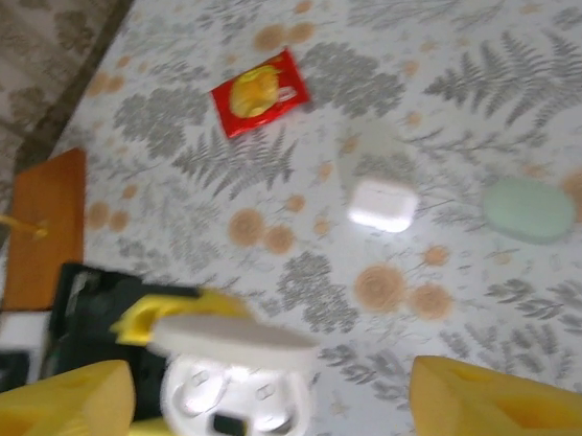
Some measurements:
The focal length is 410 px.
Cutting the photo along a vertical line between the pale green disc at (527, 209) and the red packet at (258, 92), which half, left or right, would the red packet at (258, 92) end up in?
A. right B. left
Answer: B
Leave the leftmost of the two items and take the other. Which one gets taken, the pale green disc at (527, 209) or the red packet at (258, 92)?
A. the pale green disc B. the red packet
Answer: A
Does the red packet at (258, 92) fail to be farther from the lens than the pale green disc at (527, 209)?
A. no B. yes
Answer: A
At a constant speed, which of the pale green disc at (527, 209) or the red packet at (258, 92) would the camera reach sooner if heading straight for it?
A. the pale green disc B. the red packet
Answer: A
